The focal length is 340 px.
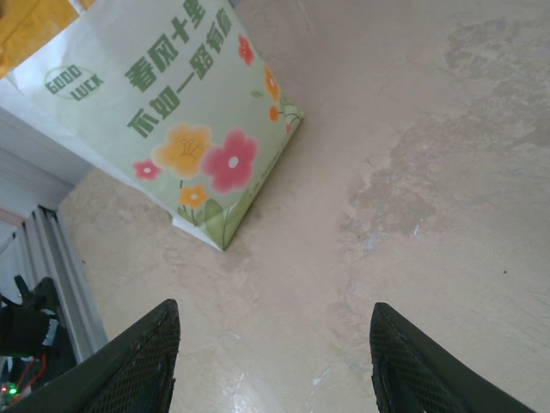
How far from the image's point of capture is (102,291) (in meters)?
0.484

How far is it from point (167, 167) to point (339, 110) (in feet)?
0.753

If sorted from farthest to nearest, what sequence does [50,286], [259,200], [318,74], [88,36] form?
[50,286] → [318,74] → [259,200] → [88,36]

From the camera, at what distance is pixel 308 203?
38.1 cm

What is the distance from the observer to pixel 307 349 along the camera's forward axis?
1.017ft

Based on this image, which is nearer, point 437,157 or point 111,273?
point 437,157

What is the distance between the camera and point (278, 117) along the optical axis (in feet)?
1.266

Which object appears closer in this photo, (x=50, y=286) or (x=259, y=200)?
(x=259, y=200)

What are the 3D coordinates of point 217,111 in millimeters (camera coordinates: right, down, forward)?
(-50, -85, 309)

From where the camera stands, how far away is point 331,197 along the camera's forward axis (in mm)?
371

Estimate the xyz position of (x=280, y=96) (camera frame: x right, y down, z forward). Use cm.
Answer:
(0.9, -12.2, 38.2)

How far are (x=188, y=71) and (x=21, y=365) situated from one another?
49.6cm

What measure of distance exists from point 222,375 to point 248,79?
29.4 cm

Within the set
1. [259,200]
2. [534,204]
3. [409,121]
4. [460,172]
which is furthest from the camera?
[259,200]

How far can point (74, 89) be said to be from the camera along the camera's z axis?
0.235 meters

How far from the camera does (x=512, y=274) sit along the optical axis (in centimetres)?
26.1

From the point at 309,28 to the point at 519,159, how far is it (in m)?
0.364

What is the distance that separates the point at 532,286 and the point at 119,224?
52.2 cm

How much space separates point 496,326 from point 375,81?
0.295 m

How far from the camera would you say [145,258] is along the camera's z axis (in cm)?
47.1

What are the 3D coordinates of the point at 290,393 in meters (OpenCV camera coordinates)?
(0.016, 0.168, 0.300)

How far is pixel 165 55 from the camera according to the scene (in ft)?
0.833

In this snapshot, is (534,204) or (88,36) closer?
(88,36)
